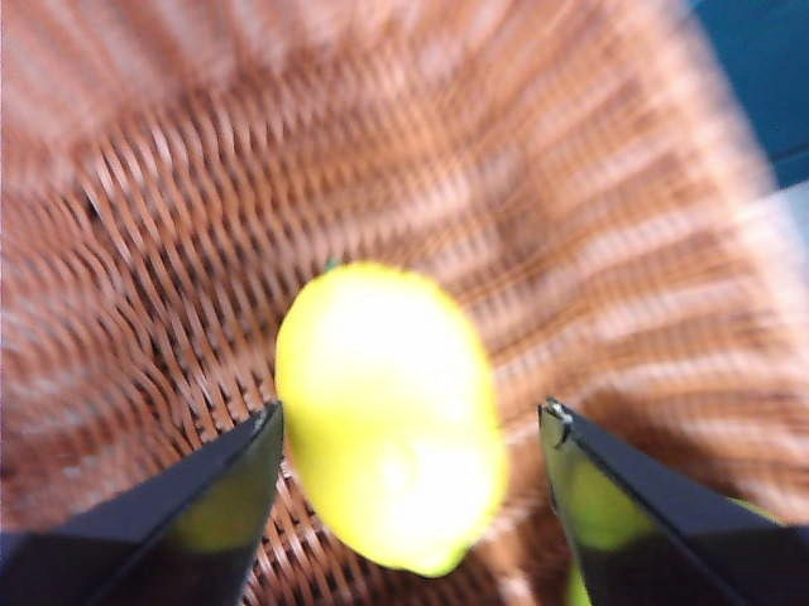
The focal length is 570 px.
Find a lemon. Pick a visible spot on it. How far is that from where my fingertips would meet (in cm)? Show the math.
Where the fingertips would meet: pixel (413, 419), depth ~ 13.3 cm
Lemon: pixel (389, 409), depth ~ 13.2 cm
Forward = object depth - fingertip depth = 13.2 - 13.3 = -0.1 cm
Right of the fingertips ~ -0.5 cm
Down from the fingertips ~ -0.2 cm
Straight-line distance = sqrt(forward**2 + right**2 + down**2) = sqrt((-0.1)**2 + (-0.5)**2 + (-0.2)**2) = 0.5 cm
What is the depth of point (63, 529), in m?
0.06
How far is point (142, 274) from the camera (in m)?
0.18
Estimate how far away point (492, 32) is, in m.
0.19
